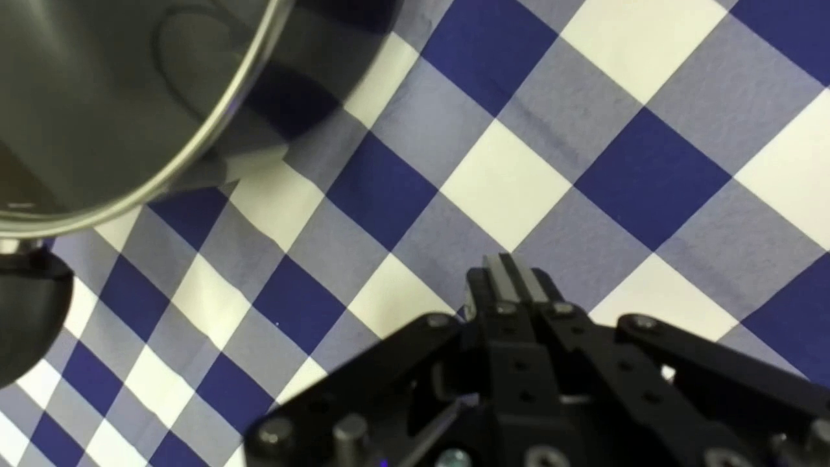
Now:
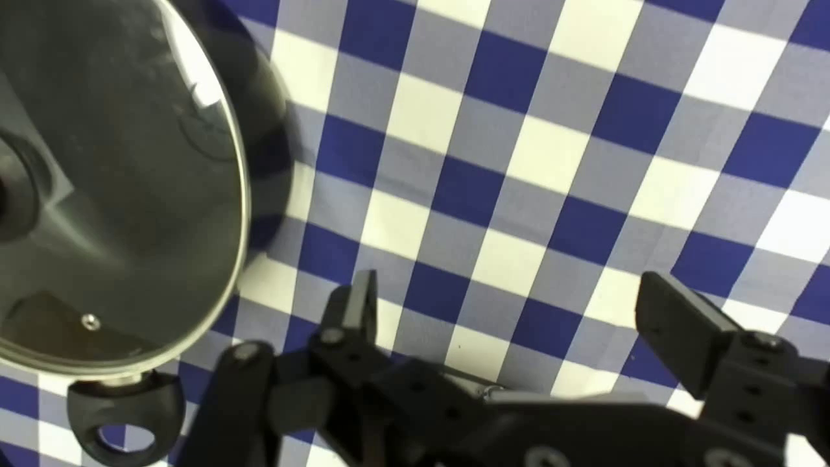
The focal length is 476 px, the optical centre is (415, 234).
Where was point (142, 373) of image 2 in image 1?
[22, 242]
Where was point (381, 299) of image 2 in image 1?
[425, 292]
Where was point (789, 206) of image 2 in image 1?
out of view
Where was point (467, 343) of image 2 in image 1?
hidden
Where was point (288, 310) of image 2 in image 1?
[287, 243]
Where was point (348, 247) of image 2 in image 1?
[413, 191]
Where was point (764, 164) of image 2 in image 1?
out of view
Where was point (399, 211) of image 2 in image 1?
[517, 170]
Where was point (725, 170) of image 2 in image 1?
out of view
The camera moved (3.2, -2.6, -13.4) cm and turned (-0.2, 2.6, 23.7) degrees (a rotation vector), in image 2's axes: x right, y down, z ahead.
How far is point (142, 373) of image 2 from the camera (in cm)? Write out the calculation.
Same point in image 1: (22, 242)
Lens distortion: small
With the camera's turn undone = (22, 242) rotated by (0.2, -2.6, -23.7) degrees = (23, 408)
Parallax in x = 23 - 142 = -119 px
Pixels from centre = 23 - 415 = -392 px
Depth = (focal length * move right - pixels from centre * move ahead) / parallax = (476 * 3.2 - (-392) * (-13.4)) / (-119) = (1523.2 - 5252.8) / (-119) = -3729.6 / (-119) = 31.3 cm
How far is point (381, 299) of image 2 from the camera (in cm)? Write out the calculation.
Same point in image 1: (425, 292)
Lens distortion: small
With the camera's turn undone = (425, 292) rotated by (0.2, -2.6, -23.7) degrees = (426, 286)
Parallax in x = 426 - 381 = 45 px
Pixels from centre = 426 - 415 = 11 px
Depth = (focal length * move right - pixels from centre * move ahead) / parallax = (476 * 3.2 - 11 * (-13.4)) / 45 = (1523.2 - (-147.4)) / 45 = 1670.6 / 45 = 37.1 cm
